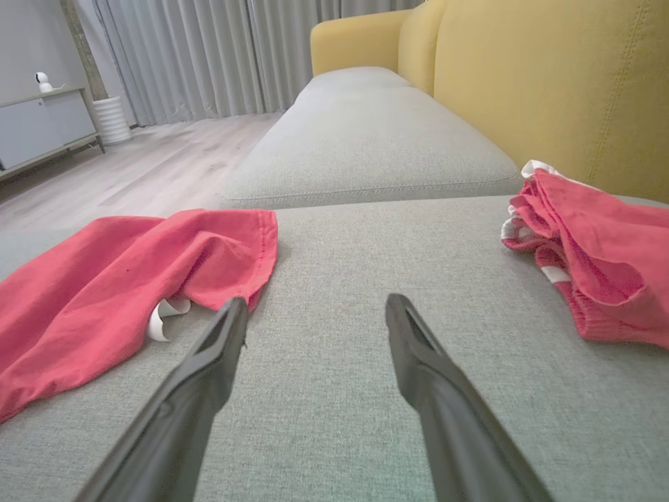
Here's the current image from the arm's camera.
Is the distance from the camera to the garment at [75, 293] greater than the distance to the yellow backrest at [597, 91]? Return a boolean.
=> false
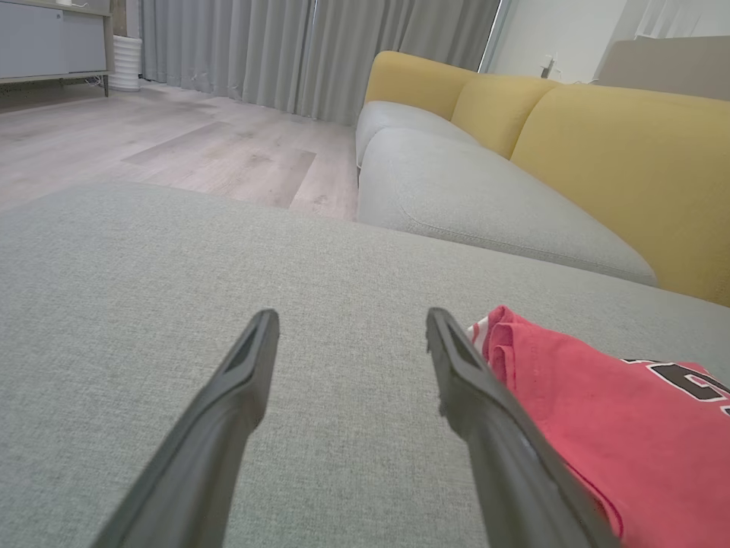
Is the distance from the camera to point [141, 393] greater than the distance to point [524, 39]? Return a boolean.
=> false
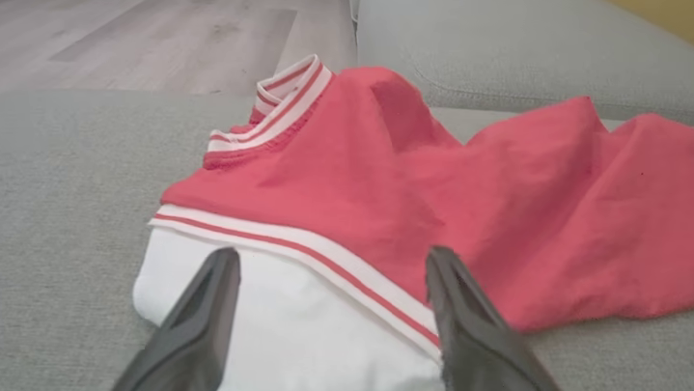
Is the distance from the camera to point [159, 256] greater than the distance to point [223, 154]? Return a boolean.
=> false
